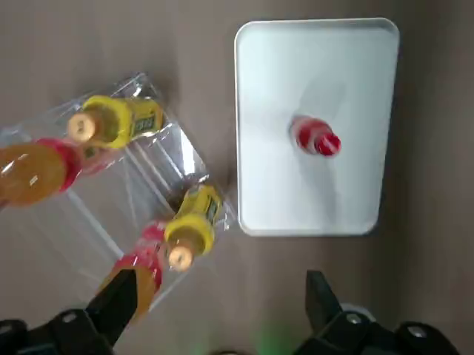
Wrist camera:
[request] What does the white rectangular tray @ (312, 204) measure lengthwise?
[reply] about 15 inches
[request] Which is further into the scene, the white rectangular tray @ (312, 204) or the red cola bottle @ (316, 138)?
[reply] the white rectangular tray
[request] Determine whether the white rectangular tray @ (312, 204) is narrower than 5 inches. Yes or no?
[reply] no
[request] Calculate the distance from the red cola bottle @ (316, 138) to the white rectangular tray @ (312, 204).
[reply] about 9 inches
